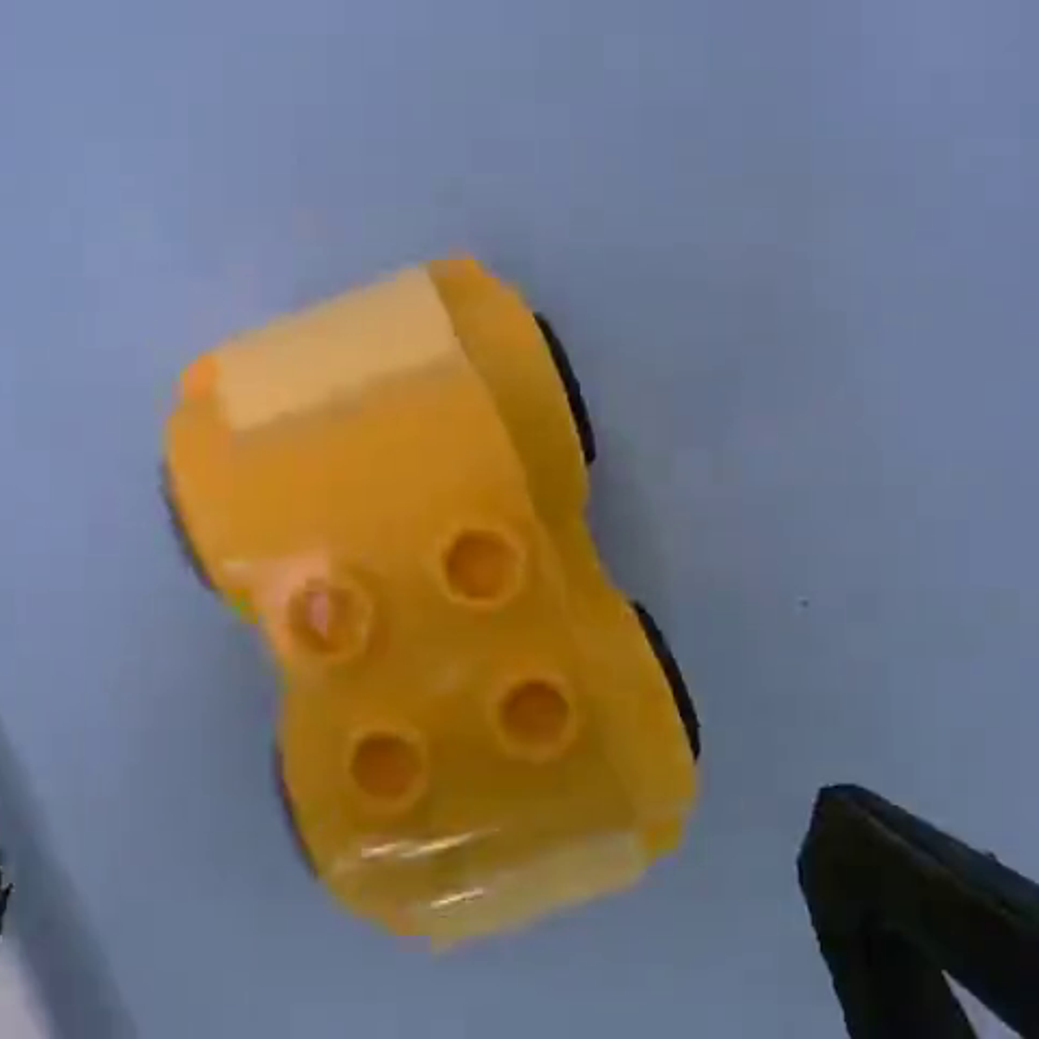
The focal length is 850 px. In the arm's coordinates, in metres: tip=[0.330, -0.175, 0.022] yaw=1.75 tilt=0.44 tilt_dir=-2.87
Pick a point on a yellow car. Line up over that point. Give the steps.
Yellow car: pixel (418, 609)
Going straight down, the gripper lands at: (407, 819)
Offset right in the image: about 0.002 m
Offset up in the image: about 0.026 m
Image right, in the arm's axes = (cos(yaw), sin(yaw)) = (cos(1.75), sin(1.75)) = (-0.178, 0.984)
Image up, in the arm's axes = (-sin(yaw), cos(yaw)) = (-0.984, -0.178)
Move = offset right * image right + offset up * image up = 0.002 * (-0.178, 0.984) + 0.026 * (-0.984, -0.178) = (-0.026, -0.003) m
New position = tip + move = (0.330, -0.175) + (-0.026, -0.003) = (0.304, -0.178) m
Length of the move = sqrt((-0.026)^2 + (-0.003)^2) = 0.026 m
Lined up before moving (within 0.02 m)? 0.026 >= 0.02, so no
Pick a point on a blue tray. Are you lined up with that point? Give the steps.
Blue tray: pixel (873, 433)
Going straight down, the gripper lands at: (407, 819)
Offset right in the image: about 0.078 m
Offset up in the image: about 0.050 m
Image right, in the arm's axes = (cos(yaw), sin(yaw)) = (cos(1.75), sin(1.75)) = (-0.178, 0.984)
Image up, in the arm's axes = (-sin(yaw), cos(yaw)) = (-0.984, -0.178)
Move = offset right * image right + offset up * image up = 0.078 * (-0.178, 0.984) + 0.050 * (-0.984, -0.178) = (-0.063, 0.068) m
New position = tip + move = (0.330, -0.175) + (-0.063, 0.068) = (0.267, -0.107) m
Length of the move = sqrt((-0.063)^2 + 0.068^2) = 0.093 m
Lined up (within 0.02 m)? 0.093 >= 0.02, so no
